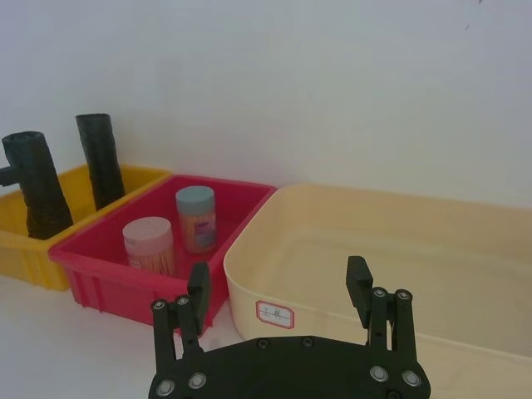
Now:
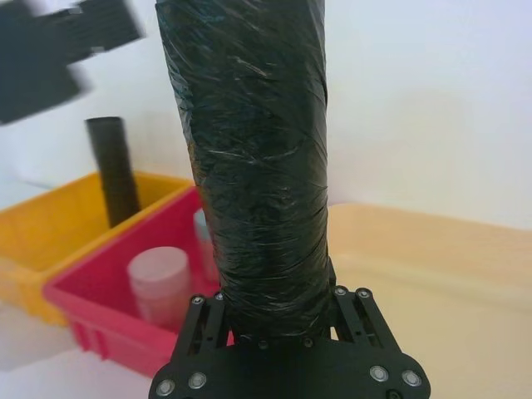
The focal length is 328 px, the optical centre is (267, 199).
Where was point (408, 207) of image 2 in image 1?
[354, 185]
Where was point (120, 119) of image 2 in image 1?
[107, 115]
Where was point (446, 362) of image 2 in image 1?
hidden
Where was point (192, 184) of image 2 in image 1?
[171, 173]
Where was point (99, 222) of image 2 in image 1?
[85, 211]
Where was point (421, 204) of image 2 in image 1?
[365, 181]
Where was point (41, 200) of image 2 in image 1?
hidden
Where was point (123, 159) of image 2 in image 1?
[110, 150]
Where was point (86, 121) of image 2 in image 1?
[77, 117]
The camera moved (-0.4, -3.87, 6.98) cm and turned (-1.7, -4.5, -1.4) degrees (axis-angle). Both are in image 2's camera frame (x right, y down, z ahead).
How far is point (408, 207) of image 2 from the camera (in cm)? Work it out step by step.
Same point in image 1: (354, 185)
Lens distortion: small
With the camera's turn undone = (354, 185) rotated by (1.7, 4.5, 1.4) degrees = (383, 177)
Parallax in y = 177 − 207 = -30 px
Pixels from centre = 177 − 199 = -22 px
Depth = (focal length × move down − pixels from centre × move ahead) ÷ parallax = (328 × (-3.87) − (-22) × 6.98) ÷ (-30) = (-1269.36 − (-153.56)) ÷ (-30) = -1115.8 ÷ (-30) = 37.2 cm
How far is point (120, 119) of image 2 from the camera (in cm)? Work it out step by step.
Same point in image 1: (107, 115)
Lens distortion: small
With the camera's turn undone = (107, 115) rotated by (1.7, 4.5, 1.4) degrees = (139, 104)
Parallax in x = 139 − 120 = 19 px
Pixels from centre = 139 − 267 = -128 px
Depth = (focal length × move right − pixels from centre × move ahead) ÷ parallax = (328 × (-0.4) − (-128) × 6.98) ÷ 19 = (-131.2 − (-893.44)) ÷ 19 = 762.24 ÷ 19 = 40.1 cm
